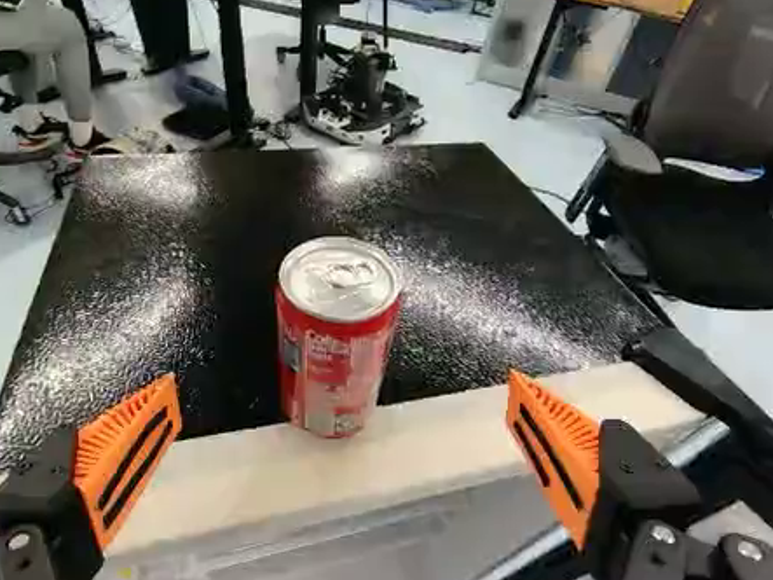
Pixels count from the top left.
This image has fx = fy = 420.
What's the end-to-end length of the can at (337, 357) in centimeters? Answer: 10.9 centimetres
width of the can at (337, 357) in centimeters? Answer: 5.3 centimetres
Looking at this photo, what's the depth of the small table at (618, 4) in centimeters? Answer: 218.1 centimetres
